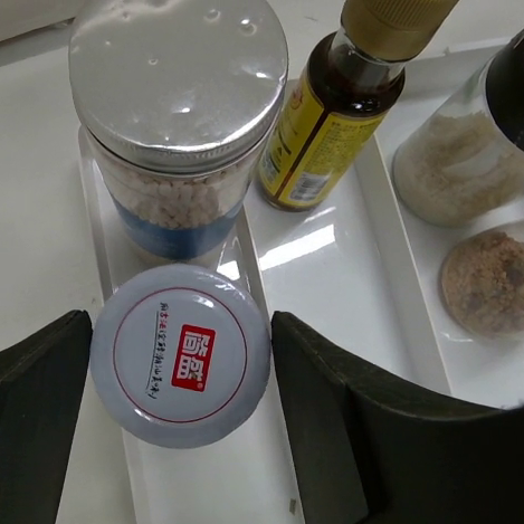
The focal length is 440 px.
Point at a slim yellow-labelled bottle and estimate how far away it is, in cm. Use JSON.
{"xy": [352, 81], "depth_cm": 15.4}
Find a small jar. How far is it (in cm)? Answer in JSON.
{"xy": [178, 81], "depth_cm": 10.7}
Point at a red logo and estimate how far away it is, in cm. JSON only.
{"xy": [196, 346], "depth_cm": 13.8}
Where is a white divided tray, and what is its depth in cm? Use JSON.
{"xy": [491, 372], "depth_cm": 24.6}
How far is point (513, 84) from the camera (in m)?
0.168
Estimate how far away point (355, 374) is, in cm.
8.8
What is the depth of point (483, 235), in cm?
24.8
